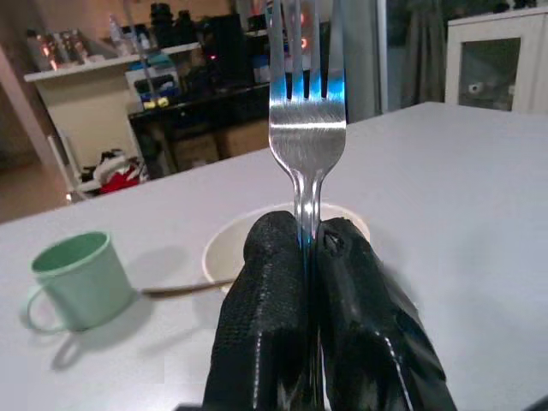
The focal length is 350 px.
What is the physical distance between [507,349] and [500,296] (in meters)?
0.058

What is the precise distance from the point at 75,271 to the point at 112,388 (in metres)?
0.108

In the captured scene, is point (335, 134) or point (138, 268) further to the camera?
point (138, 268)

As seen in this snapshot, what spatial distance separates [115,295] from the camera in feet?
1.183

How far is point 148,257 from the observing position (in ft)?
1.536

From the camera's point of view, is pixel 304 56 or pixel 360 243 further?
pixel 304 56

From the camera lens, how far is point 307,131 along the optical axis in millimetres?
112

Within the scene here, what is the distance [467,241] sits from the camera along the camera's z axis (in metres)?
0.380

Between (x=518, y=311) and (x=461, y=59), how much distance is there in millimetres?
1071

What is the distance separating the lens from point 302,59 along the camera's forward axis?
114 mm

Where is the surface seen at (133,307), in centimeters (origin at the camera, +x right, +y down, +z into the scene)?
(-15.6, 11.2, 38.0)

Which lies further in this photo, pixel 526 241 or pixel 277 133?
pixel 526 241

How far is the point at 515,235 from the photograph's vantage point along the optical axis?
14.74 inches

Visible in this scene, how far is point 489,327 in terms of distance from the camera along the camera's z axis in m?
0.280

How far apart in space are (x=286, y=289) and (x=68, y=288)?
33.1 cm

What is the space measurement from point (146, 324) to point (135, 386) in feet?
0.234

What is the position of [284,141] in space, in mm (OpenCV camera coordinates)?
(3, -21, 113)

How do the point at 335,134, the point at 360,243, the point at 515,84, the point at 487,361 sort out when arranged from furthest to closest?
the point at 515,84, the point at 487,361, the point at 335,134, the point at 360,243

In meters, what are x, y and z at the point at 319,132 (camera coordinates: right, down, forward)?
(0.014, -0.023, 0.112)

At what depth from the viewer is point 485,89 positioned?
1097mm

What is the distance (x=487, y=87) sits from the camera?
1.093 m

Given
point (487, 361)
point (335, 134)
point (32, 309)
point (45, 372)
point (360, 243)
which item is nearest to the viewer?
point (360, 243)

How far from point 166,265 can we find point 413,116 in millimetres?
681
